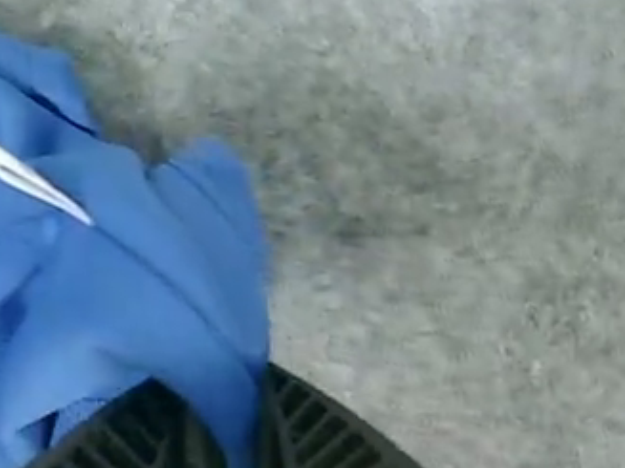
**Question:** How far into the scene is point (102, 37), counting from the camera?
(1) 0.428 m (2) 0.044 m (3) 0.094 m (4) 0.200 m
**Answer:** 4

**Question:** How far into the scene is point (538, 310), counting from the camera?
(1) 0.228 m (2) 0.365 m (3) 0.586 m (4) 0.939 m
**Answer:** 1

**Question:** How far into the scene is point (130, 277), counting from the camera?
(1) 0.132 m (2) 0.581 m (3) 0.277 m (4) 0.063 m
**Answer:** 1

